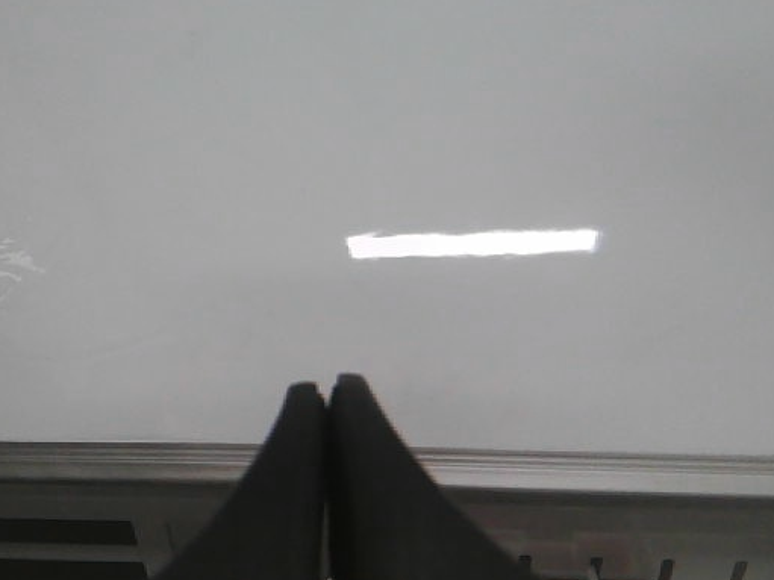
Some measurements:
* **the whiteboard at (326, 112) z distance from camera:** 36.0 centimetres
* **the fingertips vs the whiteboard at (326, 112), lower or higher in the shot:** lower
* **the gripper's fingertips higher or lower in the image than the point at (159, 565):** higher
